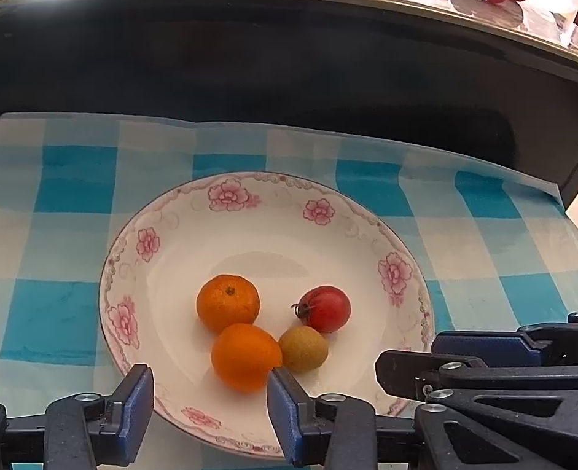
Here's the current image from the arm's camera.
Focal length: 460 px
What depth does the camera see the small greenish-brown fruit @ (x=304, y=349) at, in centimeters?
Approximately 23 cm.

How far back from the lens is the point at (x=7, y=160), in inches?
The camera is 11 in from the point at (x=7, y=160).

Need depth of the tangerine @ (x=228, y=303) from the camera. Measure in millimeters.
It's 236 mm away.

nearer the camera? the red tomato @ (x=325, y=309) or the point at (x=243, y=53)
The red tomato @ (x=325, y=309) is closer to the camera.

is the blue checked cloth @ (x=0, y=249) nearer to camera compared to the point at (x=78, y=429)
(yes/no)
No.

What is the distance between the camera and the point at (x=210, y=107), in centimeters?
I'd estimate 32 cm.

